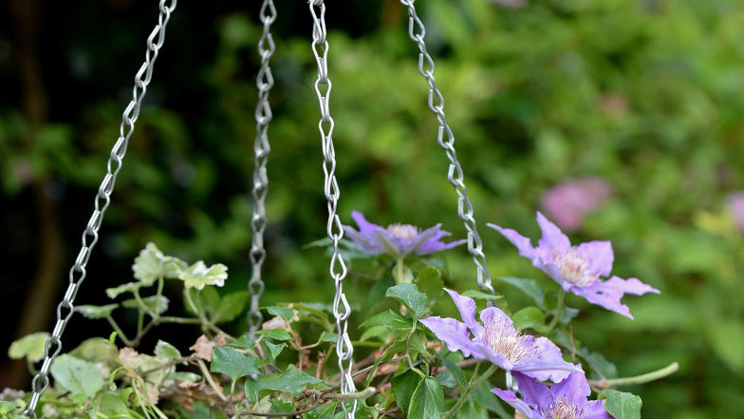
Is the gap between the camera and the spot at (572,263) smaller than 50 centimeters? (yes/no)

no

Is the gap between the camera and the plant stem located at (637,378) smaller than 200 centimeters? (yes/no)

yes

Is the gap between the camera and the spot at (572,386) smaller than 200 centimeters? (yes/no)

yes

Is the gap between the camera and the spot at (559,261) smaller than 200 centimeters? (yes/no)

yes

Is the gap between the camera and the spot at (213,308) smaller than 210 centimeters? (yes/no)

yes

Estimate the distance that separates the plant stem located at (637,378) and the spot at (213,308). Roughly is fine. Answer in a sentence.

Measured in 3D, the distance from the plant stem located at (637,378) to the spot at (213,308) is 28 centimeters.

